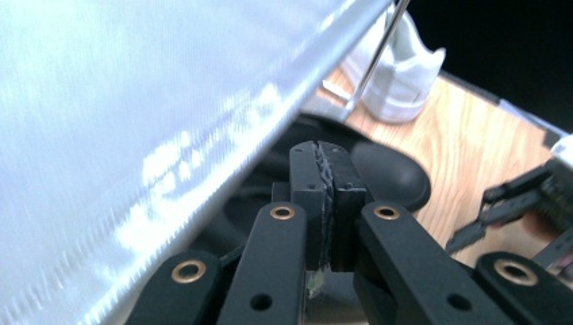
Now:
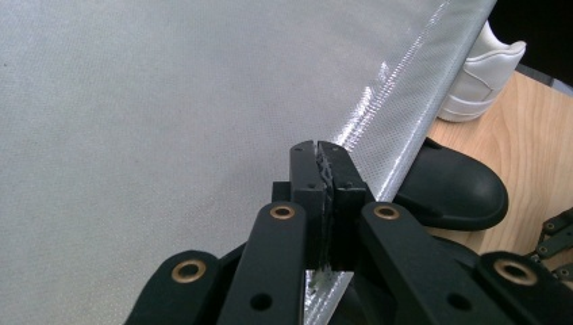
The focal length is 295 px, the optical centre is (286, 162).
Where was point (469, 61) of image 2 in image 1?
[397, 66]
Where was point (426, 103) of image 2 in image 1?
[310, 76]
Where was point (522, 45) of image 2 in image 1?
[443, 51]
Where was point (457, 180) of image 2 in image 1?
[385, 171]
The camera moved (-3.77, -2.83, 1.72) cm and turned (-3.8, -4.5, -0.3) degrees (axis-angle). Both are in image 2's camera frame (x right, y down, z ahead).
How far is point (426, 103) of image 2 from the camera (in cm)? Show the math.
Match in image 1: (310, 76)
Lens distortion: small
Corrected for the turn = (310, 76) rotated by (3.8, 4.5, 0.3) degrees = (335, 54)
Parallax in x = 335 - 426 = -91 px
Pixels from centre = 335 - 286 = 49 px
Depth = (focal length · move right - pixels from centre · move ahead) / parallax = (295 · (-3.77) - 49 · 1.72) / (-91) = (-1112.15 - 84.28) / (-91) = -1196.43 / (-91) = 13.1 cm
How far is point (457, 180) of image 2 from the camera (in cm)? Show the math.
Match in image 1: (385, 171)
Lens distortion: small
Corrected for the turn = (385, 171) rotated by (3.8, 4.5, 0.3) degrees = (412, 152)
Parallax in x = 412 - 457 = -45 px
Pixels from centre = 412 - 286 = 126 px
Depth = (focal length · move right - pixels from centre · move ahead) / parallax = (295 · (-3.77) - 126 · 1.72) / (-45) = (-1112.15 - 216.72) / (-45) = -1328.87 / (-45) = 29.5 cm
